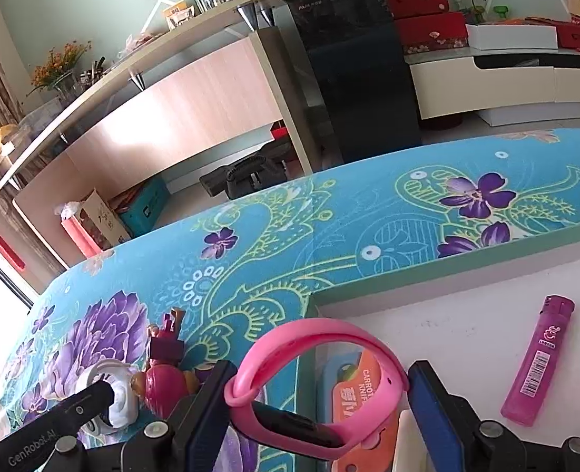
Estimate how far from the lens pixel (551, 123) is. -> 103.4 cm.
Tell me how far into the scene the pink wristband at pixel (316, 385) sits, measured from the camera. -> 16.4 cm.
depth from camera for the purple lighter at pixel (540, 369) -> 11.5 cm.
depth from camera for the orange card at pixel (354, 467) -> 11.4 cm.
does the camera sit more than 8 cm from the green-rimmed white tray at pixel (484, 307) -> Yes.
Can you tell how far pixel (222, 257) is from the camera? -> 30.5 cm.
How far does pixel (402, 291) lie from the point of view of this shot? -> 18.8 cm.
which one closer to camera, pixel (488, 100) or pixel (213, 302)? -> Pixel (213, 302).
